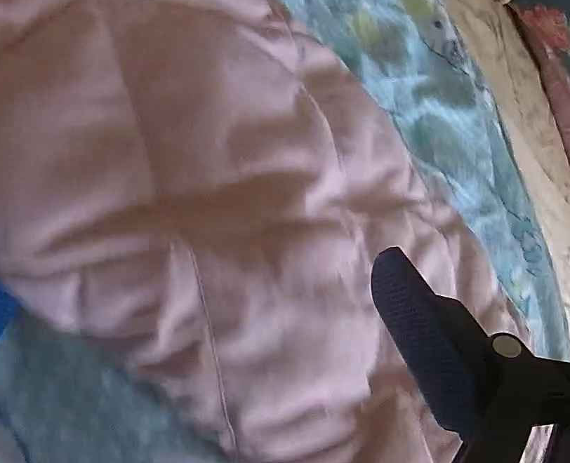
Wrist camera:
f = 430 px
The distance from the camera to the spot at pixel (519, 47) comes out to 0.81 m.
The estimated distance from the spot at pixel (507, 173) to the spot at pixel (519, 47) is 0.65 m.
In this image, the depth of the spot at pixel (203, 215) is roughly 0.10 m.
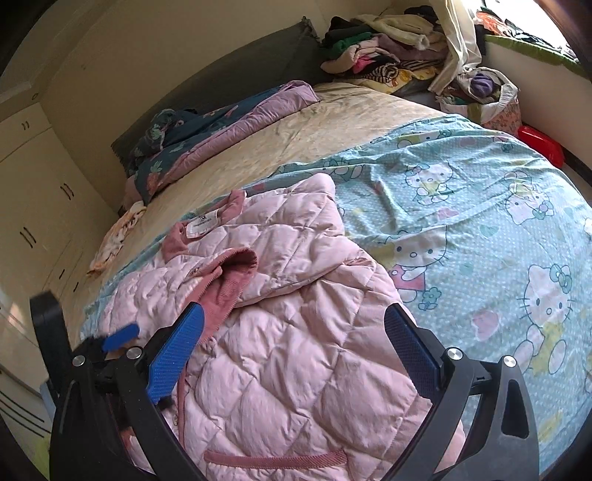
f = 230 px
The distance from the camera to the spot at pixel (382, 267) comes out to 0.23 m.
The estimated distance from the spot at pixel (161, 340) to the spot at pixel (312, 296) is 0.17 m.
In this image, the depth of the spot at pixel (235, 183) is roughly 0.64 m.
